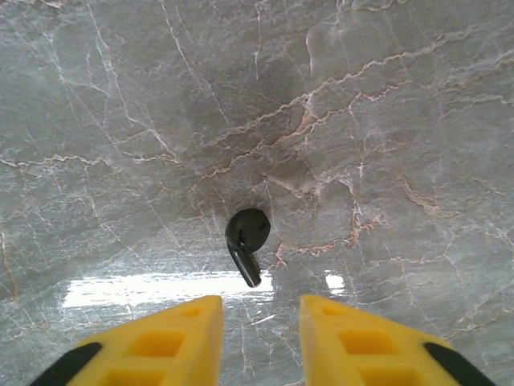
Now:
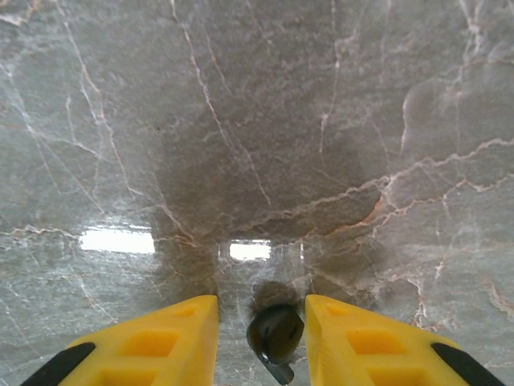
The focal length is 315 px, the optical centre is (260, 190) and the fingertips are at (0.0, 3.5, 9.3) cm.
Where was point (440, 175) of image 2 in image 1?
[342, 90]
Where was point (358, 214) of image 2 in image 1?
[291, 125]
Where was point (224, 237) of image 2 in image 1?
[198, 153]
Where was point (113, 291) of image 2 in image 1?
[117, 209]
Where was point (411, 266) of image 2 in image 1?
[339, 168]
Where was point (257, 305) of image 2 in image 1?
[228, 213]
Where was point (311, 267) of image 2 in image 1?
[264, 174]
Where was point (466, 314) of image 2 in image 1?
[392, 210]
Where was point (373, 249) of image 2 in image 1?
[308, 155]
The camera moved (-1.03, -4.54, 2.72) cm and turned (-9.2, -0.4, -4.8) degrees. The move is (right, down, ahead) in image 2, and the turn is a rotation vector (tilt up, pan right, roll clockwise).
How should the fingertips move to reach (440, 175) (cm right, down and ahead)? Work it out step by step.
In image 1: (342, 90)
Lens distortion: small
Without the rotation = (342, 90) rotated by (9.2, 0.4, 4.8) degrees = (361, 39)
Disparity in y = 39 - 175 = -136 px
Pixels from centre = 39 - 190 = -151 px
Depth = (focal length * move down - pixels from centre * move ahead) / disparity = (315 * (-4.54) - (-151) * 2.72) / (-136) = (-1430.1 - (-410.72)) / (-136) = -1019.38 / (-136) = 7.5 cm
Right of the camera = (x - centre x) * depth / focal length = (440 - 260) * 7.5 / 315 = 4.3 cm
Down from the camera = (y - centre y) * depth / focal length = (175 - 190) * 7.5 / 315 = -0.4 cm
Offset = (right, down, depth) - fingertips = (4.3, -0.4, 7.5) - (0.0, 3.5, 9.3) = (4.3, -3.9, -1.8) cm
Is that point where the fingertips would close? no
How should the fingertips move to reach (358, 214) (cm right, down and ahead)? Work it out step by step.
In image 1: (291, 125)
Lens distortion: small
Without the rotation = (291, 125) rotated by (9.2, 0.4, 4.8) degrees = (303, 73)
Disparity in y = 73 - 214 = -141 px
Pixels from centre = 73 - 190 = -117 px
Depth = (focal length * move down - pixels from centre * move ahead) / disparity = (315 * (-4.54) - (-117) * 2.72) / (-141) = (-1430.1 - (-318.24)) / (-141) = -1111.86 / (-141) = 7.9 cm
Right of the camera = (x - centre x) * depth / focal length = (358 - 260) * 7.9 / 315 = 2.5 cm
Down from the camera = (y - centre y) * depth / focal length = (214 - 190) * 7.9 / 315 = 0.6 cm
Offset = (right, down, depth) - fingertips = (2.5, 0.6, 7.9) - (0.0, 3.5, 9.3) = (2.5, -2.9, -1.4) cm
Is that point where the fingertips would close? no
